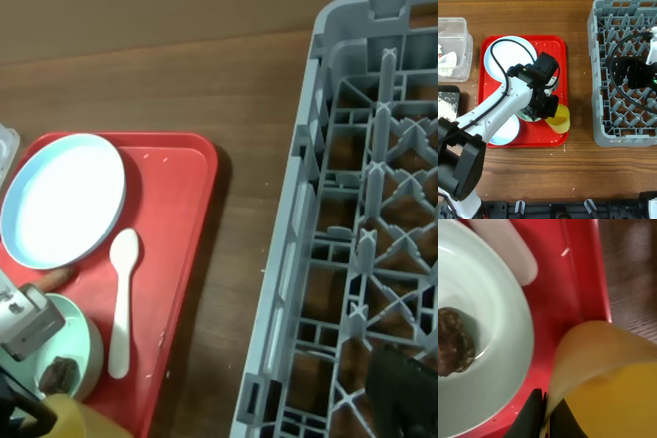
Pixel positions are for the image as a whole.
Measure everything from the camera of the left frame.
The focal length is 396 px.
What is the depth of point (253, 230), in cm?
39.8
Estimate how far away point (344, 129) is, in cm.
38.8
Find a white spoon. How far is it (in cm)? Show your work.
Pixel: (122, 303)
Edges: (123, 377), (124, 229)
Size in the image = √((124 − 123)² + (377 − 229)²) = 148 px
Physical size ≈ 15.6 cm
Distance = focal length × physical size ÷ size in the image = 396 × 15.6 ÷ 148 = 41.7 cm
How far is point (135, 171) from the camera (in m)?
0.49
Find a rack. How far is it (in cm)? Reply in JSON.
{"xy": [289, 223], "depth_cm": 28.8}
